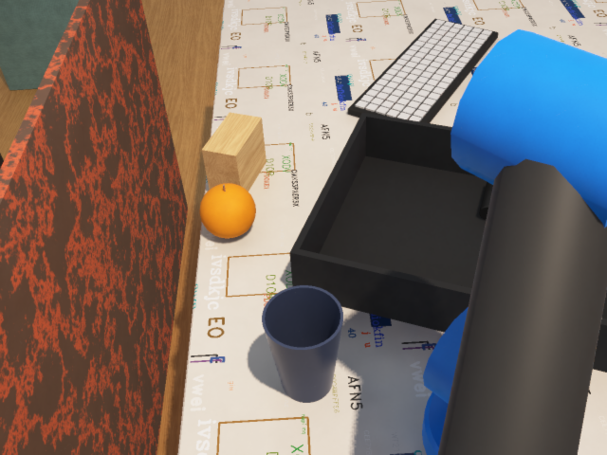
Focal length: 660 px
Query: Guess how far the keyboard near (426, 72) is from the lens. Answer in m. Leave out the unit.
Result: 1.15
Query: Please tell me the depth of the cup near (303, 327) as seen from the camera. Answer in m. Leave out the unit.
Result: 0.71
Query: How far from the camera would you say the spot at (472, 273) is? Answer in m. Leave out the unit.
Result: 0.82
